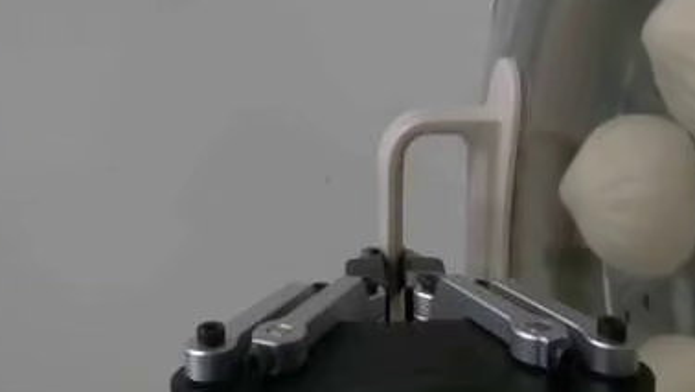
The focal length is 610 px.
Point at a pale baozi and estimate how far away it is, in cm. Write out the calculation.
Pixel: (631, 186)
Edge pixels: (631, 116), (631, 273)
Apparent size = 273 − 116 = 157 px
Physical size ≈ 7.4 cm
Depth = focal length × physical size / apparent size = 610 × 7.4 / 157 = 28.8 cm
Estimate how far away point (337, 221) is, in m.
0.567
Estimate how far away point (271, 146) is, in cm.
55.3
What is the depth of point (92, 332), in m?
0.584
